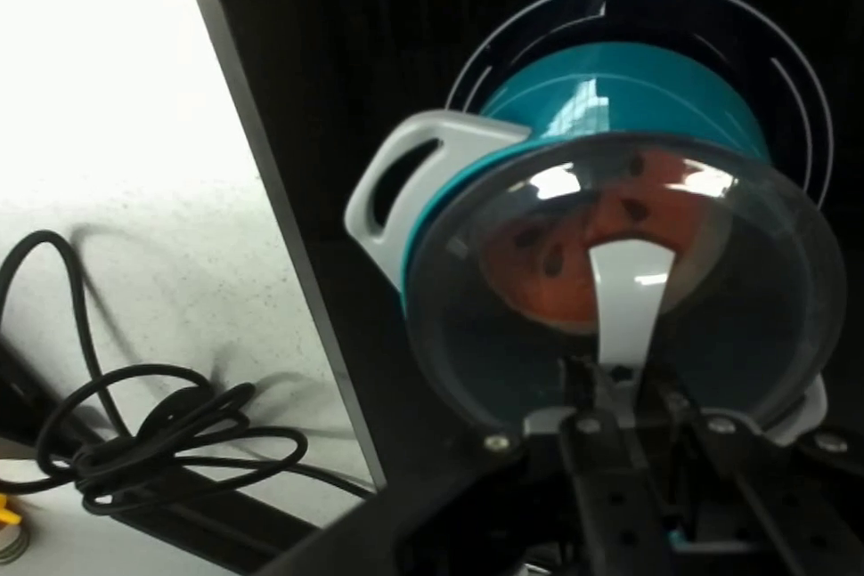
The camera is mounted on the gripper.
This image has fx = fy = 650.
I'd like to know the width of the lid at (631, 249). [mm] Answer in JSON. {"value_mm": 58}
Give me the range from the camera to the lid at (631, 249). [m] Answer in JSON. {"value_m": 0.152}
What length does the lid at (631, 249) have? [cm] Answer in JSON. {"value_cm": 10.8}
